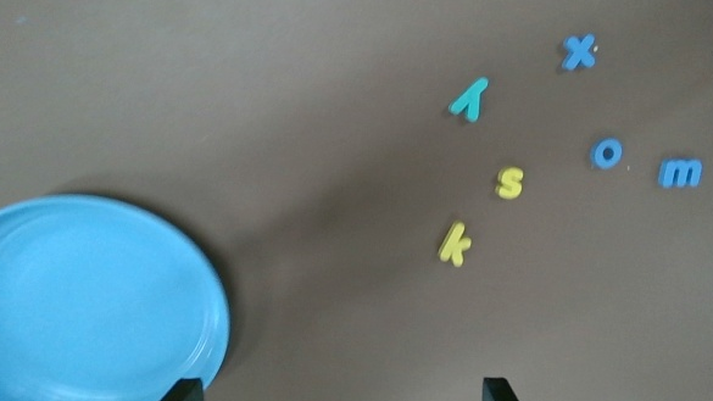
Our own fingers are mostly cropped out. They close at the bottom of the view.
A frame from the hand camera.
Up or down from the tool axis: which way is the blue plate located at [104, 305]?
down

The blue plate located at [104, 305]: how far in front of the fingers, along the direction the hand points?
0.189 metres

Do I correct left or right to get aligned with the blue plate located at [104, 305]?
left

